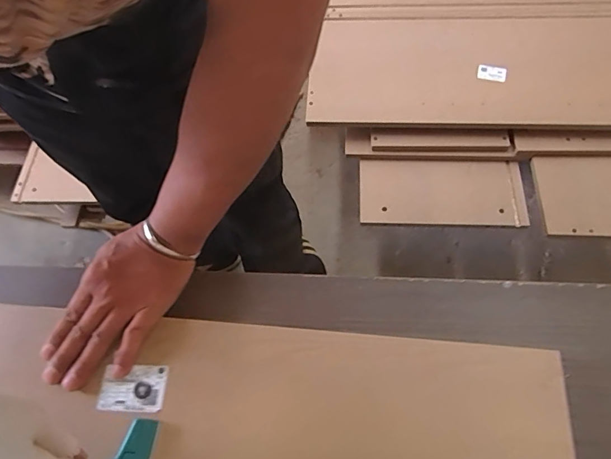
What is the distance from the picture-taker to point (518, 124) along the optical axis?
2.988 feet

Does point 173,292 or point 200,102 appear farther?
point 173,292

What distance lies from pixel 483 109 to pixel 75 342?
0.885 meters

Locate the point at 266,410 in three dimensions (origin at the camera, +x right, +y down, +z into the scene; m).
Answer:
(-0.035, 0.158, 0.373)

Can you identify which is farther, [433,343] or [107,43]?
[107,43]

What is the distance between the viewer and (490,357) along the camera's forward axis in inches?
14.60

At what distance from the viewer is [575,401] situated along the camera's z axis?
0.376 m

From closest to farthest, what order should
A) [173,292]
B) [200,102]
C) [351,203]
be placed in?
1. [200,102]
2. [173,292]
3. [351,203]

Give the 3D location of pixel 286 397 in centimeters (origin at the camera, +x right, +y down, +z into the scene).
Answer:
(-1.7, 14.9, 37.7)

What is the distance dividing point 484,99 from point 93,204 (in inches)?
36.70

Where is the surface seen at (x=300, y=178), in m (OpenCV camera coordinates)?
(-0.014, -0.149, 1.252)

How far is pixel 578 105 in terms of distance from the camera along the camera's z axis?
0.919 metres

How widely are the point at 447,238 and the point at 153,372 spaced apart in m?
0.928

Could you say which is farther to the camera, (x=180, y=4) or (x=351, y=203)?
(x=351, y=203)

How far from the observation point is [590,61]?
100.9 centimetres

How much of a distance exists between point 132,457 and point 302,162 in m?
1.002

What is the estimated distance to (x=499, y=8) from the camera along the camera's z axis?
108.7 cm

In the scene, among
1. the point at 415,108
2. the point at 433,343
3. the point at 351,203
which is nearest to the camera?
the point at 433,343

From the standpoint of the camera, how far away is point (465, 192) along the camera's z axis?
2.985 feet

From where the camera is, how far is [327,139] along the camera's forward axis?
1.268 meters

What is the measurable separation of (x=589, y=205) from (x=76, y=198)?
1162 millimetres

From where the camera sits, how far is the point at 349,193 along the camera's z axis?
120.8cm

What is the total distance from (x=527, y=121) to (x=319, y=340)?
30.21 inches
